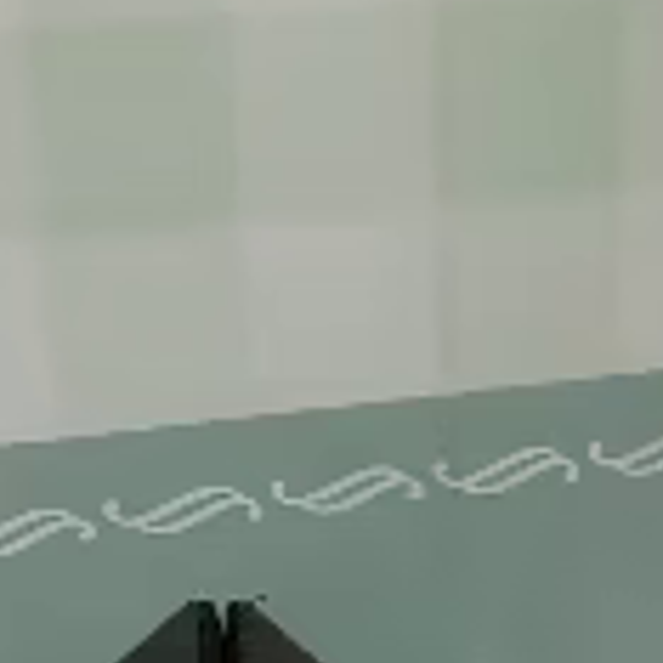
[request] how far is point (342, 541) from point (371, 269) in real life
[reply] 0.059 m.
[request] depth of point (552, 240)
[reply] 0.288 m.
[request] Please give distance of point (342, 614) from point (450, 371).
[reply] 0.058 m.
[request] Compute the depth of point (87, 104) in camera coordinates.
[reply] 0.261 m.
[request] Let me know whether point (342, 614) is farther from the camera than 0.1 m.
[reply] Yes.
